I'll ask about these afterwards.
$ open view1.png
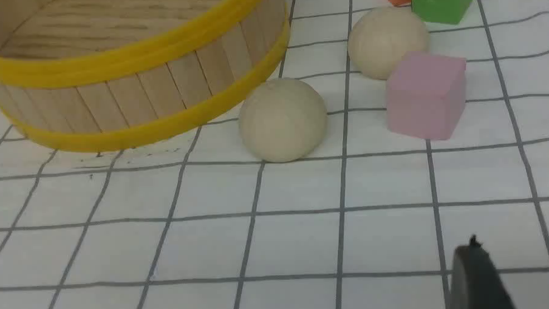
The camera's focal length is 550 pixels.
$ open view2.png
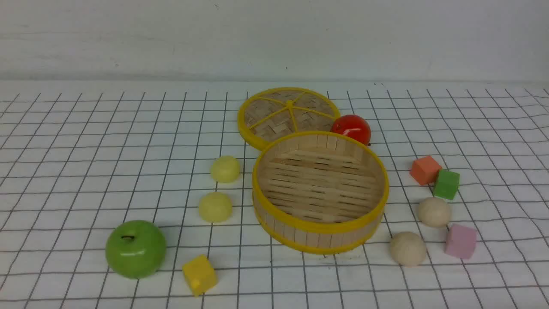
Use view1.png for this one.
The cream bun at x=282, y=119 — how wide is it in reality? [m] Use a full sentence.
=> The span of the cream bun at x=282, y=119 from edge to edge is 0.053 metres.
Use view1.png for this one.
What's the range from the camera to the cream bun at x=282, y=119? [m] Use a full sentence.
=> Looking through the camera, the cream bun at x=282, y=119 is about 0.312 metres away.
